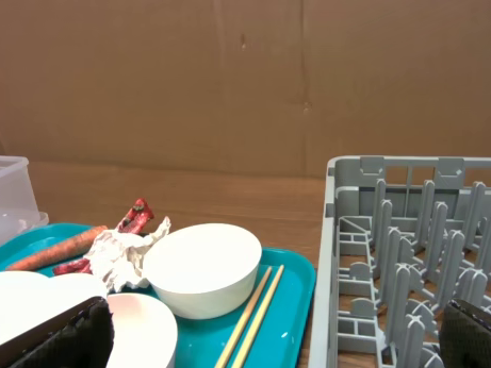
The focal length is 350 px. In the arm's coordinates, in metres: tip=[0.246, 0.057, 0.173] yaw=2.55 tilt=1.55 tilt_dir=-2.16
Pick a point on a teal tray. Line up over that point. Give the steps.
Teal tray: at (203, 334)
Spot straight below the gripper: below the image
Gap right in the image ~ -0.075 m
Gap up in the image ~ 0.156 m
Image right, in the arm's axes = (cos(yaw), sin(yaw)) = (cos(2.55), sin(2.55)) = (-0.830, 0.558)
Image up, in the arm's axes = (-sin(yaw), cos(yaw)) = (-0.558, -0.830)
Move = gap right * image right + gap up * image up = -0.075 * (-0.830, 0.558) + 0.156 * (-0.558, -0.830) = (-0.025, -0.171) m
Target = tip + move = (0.246, 0.057) + (-0.025, -0.171) = (0.221, -0.114) m
Distance to move = sqrt((-0.025)**2 + (-0.171)**2) = 0.173 m
Lined up before moving (within 0.02 m)? 0.173 >= 0.02, so no
